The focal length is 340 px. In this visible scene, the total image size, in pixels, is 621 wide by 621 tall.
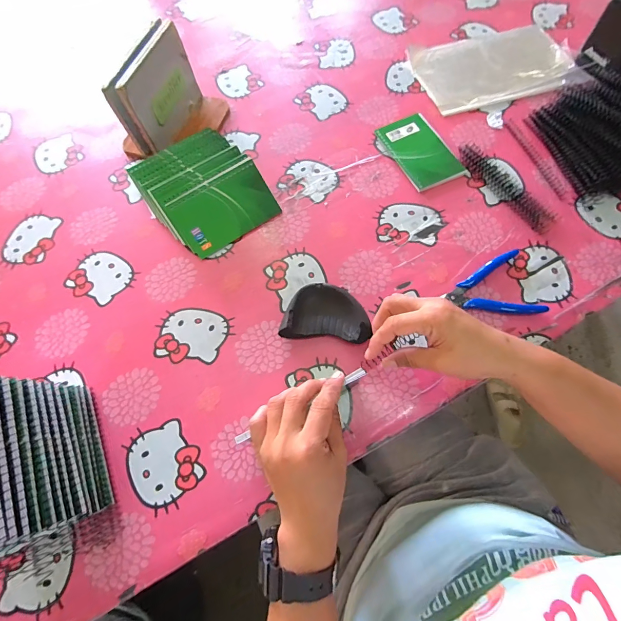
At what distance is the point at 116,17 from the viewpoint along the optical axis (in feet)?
2.274

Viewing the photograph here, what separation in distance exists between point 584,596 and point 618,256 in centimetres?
40.0

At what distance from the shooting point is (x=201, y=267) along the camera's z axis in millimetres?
456

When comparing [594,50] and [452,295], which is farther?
[594,50]

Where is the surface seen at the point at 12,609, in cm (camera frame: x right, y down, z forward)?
(-28.4, 28.4, 32.4)

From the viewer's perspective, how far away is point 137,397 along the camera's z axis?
15.56 inches

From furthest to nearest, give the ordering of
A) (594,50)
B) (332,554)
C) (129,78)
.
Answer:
(594,50), (129,78), (332,554)

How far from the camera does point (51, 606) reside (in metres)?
0.326

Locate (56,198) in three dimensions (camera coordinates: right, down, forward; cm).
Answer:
(-38.1, -16.8, 51.1)

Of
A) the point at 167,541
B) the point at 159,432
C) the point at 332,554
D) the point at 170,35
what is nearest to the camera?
the point at 332,554

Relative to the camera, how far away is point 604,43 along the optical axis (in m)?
0.515

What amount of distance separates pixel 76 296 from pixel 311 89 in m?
0.489

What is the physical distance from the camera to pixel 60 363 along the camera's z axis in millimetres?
415

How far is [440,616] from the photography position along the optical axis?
0.272 meters

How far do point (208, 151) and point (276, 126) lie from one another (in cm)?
14.1

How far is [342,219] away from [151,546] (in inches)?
17.24

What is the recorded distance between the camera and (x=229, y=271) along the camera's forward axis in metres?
0.451

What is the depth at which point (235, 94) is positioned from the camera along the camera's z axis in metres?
0.582

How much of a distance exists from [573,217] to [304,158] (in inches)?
15.04

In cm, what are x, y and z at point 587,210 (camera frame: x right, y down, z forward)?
(37.4, -13.5, 45.9)

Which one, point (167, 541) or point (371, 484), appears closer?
point (167, 541)

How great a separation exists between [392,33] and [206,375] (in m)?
0.685

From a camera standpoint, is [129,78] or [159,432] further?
[129,78]
